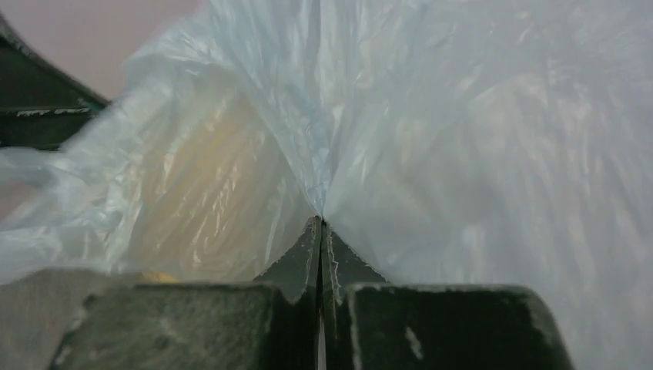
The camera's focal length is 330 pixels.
Measured from the camera, the spot at <557, 336> is 0.030 m away.
Out of the spot at <85, 77> and the spot at <214, 350>, the one further from the camera is the spot at <85, 77>.
The depth of the spot at <110, 40> is 0.589 m.
The depth at the spot at <68, 98> is 0.193 m.
From the viewpoint of this photo, the spot at <61, 95> is 0.191 m away.
